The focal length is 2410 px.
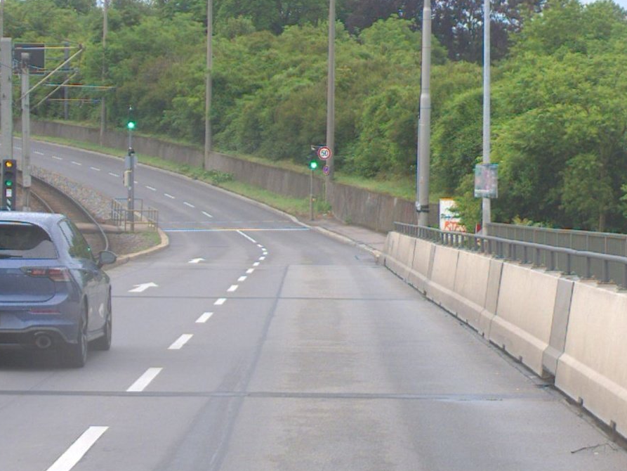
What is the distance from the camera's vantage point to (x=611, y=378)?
713 inches

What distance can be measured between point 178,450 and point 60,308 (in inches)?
244

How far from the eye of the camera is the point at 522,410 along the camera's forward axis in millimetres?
18950

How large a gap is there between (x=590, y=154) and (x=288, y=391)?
162ft

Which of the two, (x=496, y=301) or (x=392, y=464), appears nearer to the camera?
(x=392, y=464)

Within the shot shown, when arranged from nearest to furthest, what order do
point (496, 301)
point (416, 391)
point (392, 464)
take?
point (392, 464) < point (416, 391) < point (496, 301)

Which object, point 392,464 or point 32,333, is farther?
point 32,333

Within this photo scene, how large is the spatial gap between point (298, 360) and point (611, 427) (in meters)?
7.16

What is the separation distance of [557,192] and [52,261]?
160ft

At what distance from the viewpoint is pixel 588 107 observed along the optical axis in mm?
65931

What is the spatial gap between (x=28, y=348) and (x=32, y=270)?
69cm

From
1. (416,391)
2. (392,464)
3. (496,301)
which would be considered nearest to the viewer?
(392,464)

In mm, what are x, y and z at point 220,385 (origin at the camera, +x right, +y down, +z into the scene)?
(-806, 1280, 20704)

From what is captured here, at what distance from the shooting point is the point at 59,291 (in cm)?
2130

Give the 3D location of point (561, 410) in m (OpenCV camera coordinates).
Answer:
(1.91, 1.34, 18.58)

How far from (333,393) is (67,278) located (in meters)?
2.88

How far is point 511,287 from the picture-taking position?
28.8 m

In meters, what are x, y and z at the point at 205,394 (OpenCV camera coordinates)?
(-0.89, 1.30, 19.88)

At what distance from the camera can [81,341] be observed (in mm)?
21223

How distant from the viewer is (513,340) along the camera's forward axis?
2714cm

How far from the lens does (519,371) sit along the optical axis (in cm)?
2294

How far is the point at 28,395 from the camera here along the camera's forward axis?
19.4 metres
